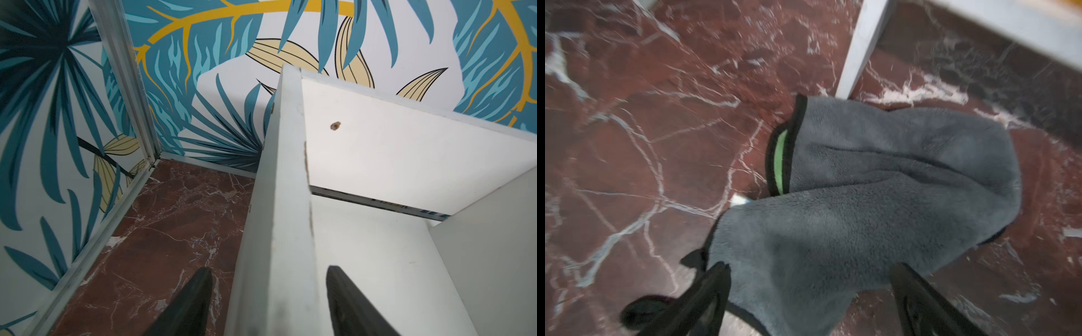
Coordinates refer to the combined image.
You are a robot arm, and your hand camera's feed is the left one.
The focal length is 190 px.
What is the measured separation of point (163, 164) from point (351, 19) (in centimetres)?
49.2

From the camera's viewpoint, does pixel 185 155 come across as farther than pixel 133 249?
Yes

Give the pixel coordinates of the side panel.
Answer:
[278, 204]

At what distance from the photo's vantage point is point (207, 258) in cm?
37.0

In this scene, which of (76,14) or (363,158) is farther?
(76,14)

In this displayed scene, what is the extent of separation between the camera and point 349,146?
0.438ft

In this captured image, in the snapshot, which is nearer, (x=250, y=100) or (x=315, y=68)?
(x=315, y=68)

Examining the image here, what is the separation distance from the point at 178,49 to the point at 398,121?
38.5cm

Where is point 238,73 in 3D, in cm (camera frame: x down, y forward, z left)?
(-17.3, 37.0, 5.6)

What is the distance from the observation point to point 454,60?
0.33 meters

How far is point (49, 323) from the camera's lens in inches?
11.04

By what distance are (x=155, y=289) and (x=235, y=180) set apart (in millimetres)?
265

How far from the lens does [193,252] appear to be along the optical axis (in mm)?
372

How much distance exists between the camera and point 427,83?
35.3 cm

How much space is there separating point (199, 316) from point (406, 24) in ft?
1.41

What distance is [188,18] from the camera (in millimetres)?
316

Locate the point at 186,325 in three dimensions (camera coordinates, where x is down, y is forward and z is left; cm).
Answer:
(6.0, 7.5, 3.3)

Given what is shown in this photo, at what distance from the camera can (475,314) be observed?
0.15m
